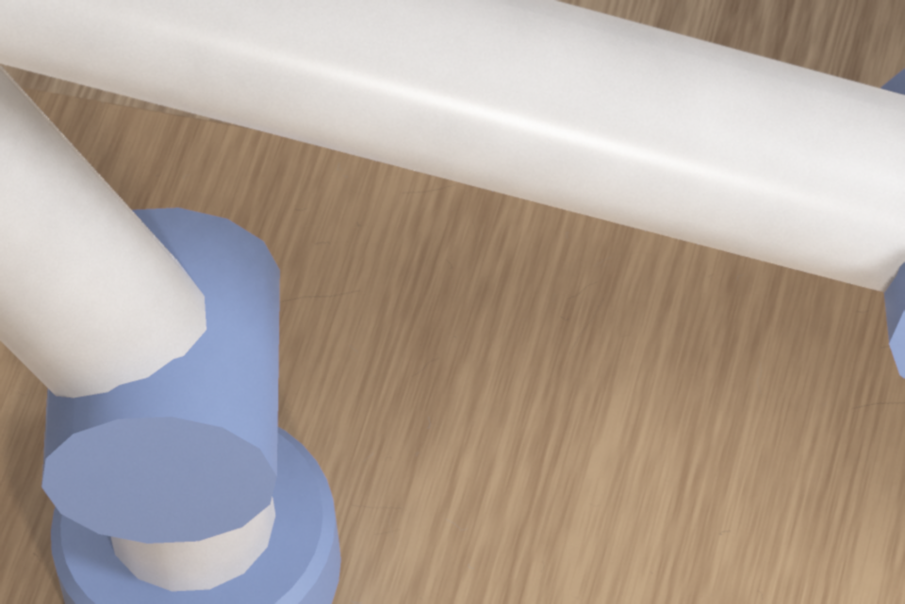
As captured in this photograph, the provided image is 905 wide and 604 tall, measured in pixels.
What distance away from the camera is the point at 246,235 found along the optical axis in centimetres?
125.1

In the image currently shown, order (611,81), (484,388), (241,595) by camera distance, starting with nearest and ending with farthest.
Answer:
1. (611,81)
2. (241,595)
3. (484,388)

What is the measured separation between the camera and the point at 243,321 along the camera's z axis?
1.231 meters

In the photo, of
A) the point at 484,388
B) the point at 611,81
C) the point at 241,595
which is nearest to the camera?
the point at 611,81

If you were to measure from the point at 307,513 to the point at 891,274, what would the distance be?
0.968ft

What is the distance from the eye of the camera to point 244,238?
125.0 cm

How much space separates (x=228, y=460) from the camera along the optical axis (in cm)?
121.4

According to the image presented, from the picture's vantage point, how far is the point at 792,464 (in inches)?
53.70

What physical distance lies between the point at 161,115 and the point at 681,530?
280 mm

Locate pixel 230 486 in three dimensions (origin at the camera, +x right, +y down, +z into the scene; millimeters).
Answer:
(-73, 61, 1227)

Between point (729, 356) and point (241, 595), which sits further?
point (729, 356)

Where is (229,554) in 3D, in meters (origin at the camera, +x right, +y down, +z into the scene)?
(-0.077, 0.087, 1.294)

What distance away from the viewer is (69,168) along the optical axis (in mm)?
1154

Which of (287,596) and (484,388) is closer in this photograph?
(287,596)

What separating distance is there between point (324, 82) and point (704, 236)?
125 mm

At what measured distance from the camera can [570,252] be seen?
142.5cm

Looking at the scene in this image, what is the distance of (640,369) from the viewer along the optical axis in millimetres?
1392

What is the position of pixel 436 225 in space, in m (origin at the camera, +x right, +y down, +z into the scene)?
(-0.006, -0.030, 1.435)

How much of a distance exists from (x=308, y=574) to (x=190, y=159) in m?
0.221

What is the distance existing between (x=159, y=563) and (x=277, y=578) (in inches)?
1.69

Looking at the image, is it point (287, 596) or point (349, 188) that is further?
point (349, 188)

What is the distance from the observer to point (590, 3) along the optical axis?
2609 millimetres

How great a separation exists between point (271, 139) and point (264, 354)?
0.800ft
